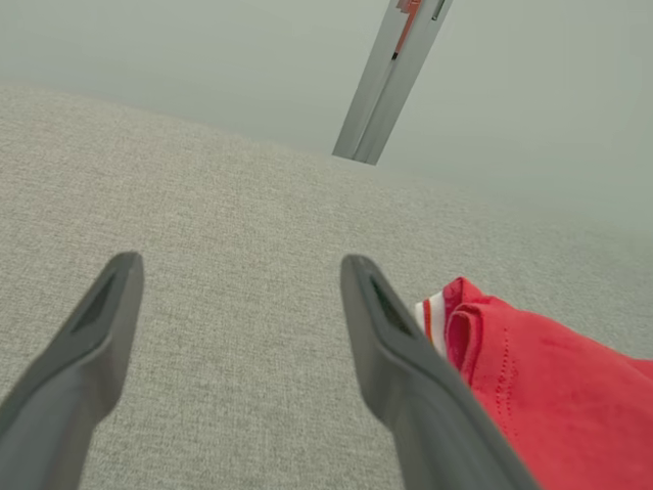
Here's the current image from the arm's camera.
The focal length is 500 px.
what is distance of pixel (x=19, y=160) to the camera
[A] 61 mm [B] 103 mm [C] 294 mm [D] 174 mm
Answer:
[C] 294 mm
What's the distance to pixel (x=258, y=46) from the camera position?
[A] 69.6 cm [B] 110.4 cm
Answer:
[A] 69.6 cm
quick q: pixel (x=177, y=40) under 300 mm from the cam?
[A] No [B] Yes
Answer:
[A] No
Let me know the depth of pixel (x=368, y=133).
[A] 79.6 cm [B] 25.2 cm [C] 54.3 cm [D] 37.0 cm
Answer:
[A] 79.6 cm
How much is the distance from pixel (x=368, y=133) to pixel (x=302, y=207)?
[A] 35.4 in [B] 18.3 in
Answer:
[B] 18.3 in
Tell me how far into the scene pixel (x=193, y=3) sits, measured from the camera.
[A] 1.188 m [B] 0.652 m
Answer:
[B] 0.652 m
